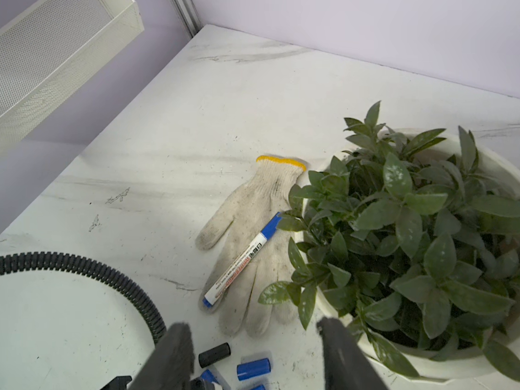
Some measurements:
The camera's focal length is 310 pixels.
Q: Does the plant lie within pixel columns 0 to width / 2?
A: no
Q: Is the list [the white work glove, the plant] already sorted by image x from largest to smallest, with x growing rightward?
A: no
Q: Does the plant fail to be farther from the camera than the white work glove?
A: yes
Q: Someone ordered these by distance from the lens, farthest first: the plant, then the white work glove. Is that correct or wrong?
A: wrong
